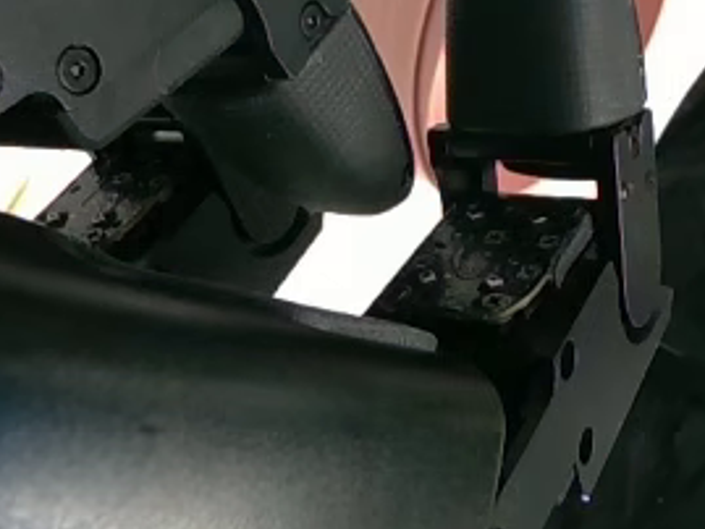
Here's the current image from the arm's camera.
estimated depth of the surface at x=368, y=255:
413 mm.
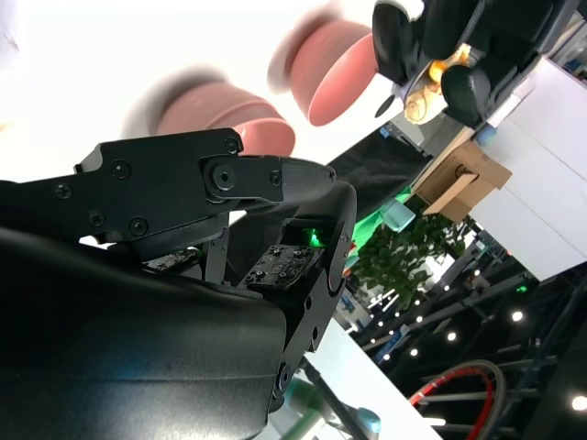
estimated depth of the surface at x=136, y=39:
237 mm.
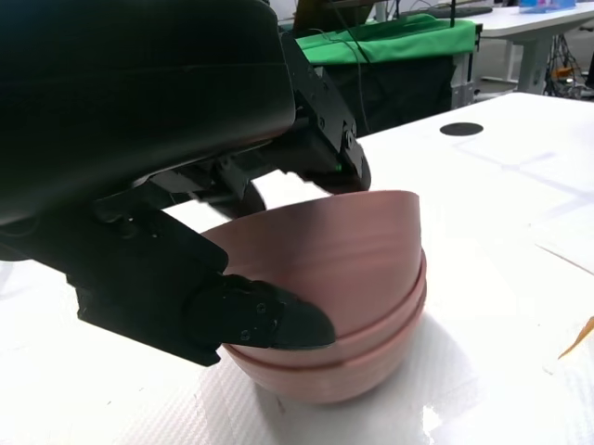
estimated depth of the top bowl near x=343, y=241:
134 mm.
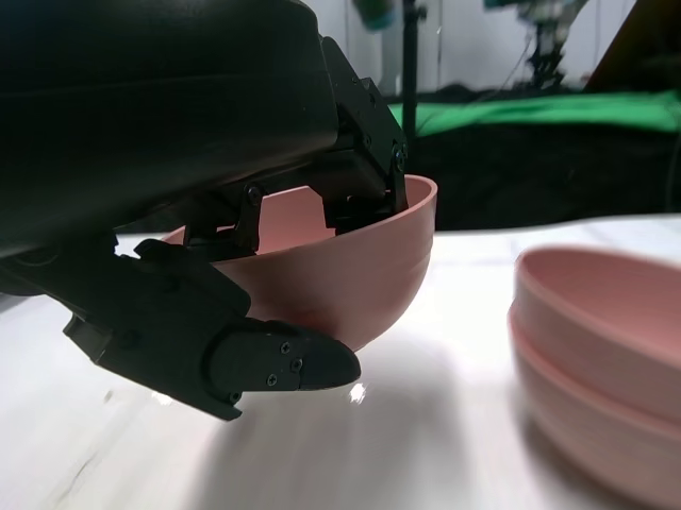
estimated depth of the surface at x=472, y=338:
280 mm.
